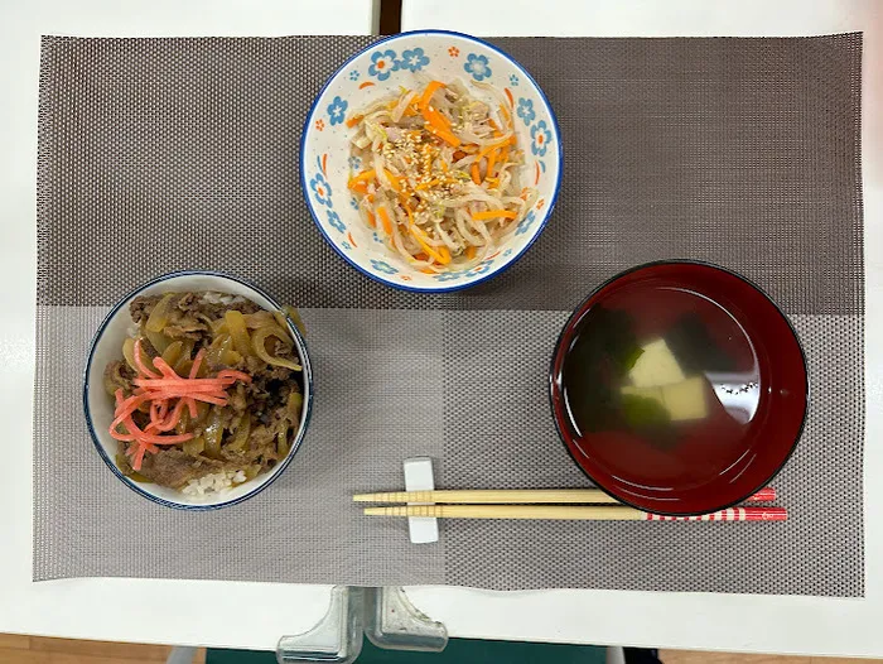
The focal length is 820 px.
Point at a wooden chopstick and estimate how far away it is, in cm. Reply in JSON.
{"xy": [577, 513], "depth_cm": 43.4}
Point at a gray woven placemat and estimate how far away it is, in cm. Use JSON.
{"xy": [463, 350], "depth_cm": 45.0}
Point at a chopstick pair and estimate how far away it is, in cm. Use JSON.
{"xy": [546, 506], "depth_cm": 43.8}
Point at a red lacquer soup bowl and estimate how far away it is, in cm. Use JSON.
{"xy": [679, 388], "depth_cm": 40.2}
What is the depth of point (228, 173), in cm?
46.0
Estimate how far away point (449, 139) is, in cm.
42.4
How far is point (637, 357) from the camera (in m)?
0.403
